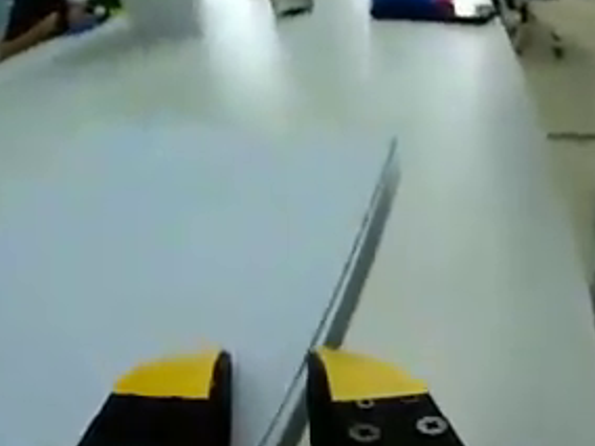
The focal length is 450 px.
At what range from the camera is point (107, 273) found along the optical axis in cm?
19.4

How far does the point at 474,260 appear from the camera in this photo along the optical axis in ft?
0.576

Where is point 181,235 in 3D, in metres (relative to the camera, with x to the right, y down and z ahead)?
(-0.056, 0.007, 0.210)

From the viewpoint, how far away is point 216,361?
0.115 m

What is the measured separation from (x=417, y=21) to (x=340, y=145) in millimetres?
365

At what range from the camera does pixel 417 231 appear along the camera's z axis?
0.647 feet

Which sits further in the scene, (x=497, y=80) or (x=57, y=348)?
(x=497, y=80)

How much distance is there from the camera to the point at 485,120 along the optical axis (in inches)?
10.77

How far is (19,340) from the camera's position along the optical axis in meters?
0.161

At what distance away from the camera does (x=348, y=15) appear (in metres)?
0.602

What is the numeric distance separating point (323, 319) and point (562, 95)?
2.551 metres

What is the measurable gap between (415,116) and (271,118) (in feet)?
0.350

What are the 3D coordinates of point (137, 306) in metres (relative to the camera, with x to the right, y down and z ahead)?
(-0.065, 0.036, 0.173)

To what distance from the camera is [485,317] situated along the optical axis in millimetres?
151

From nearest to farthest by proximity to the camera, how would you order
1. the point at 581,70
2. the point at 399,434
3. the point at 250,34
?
the point at 399,434
the point at 250,34
the point at 581,70

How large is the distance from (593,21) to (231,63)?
441.9cm

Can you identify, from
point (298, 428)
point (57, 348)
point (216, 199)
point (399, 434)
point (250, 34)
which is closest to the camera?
point (399, 434)

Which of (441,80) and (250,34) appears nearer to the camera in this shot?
(441,80)

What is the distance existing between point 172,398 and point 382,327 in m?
0.087

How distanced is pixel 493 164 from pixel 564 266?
8.6 centimetres

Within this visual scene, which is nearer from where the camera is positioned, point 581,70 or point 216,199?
point 216,199

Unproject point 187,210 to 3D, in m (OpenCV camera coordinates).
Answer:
(-0.058, -0.006, 0.228)

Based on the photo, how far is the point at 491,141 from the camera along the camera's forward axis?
0.249 meters
